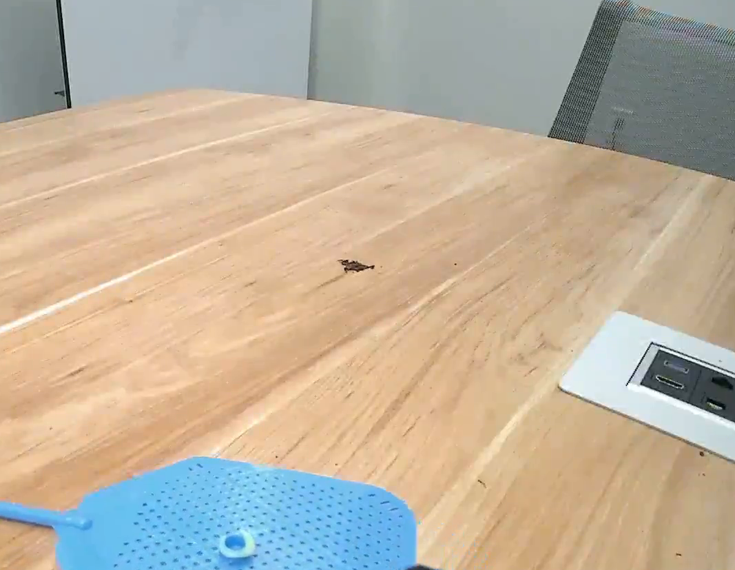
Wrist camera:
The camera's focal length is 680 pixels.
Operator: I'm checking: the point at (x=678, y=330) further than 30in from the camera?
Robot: No
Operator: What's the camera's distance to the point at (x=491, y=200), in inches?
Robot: 25.8in
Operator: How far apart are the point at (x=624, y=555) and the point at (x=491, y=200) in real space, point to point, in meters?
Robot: 0.430m
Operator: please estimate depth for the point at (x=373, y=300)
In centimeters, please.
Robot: 44.3cm
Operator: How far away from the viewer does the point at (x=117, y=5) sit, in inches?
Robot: 80.1in
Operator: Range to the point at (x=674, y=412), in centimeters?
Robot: 36.6cm
